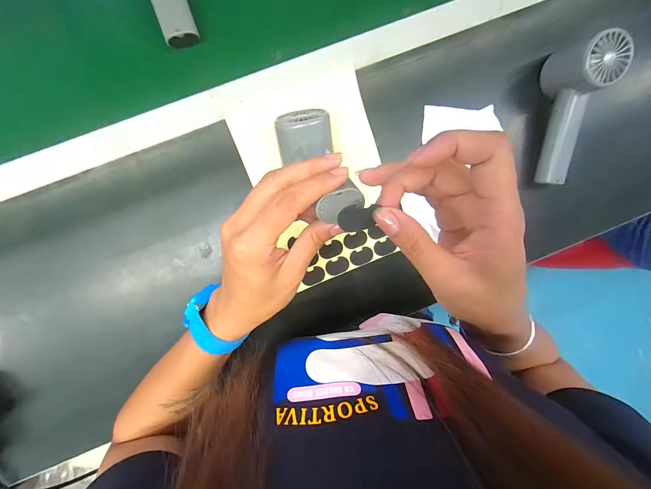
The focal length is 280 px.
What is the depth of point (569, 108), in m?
0.29
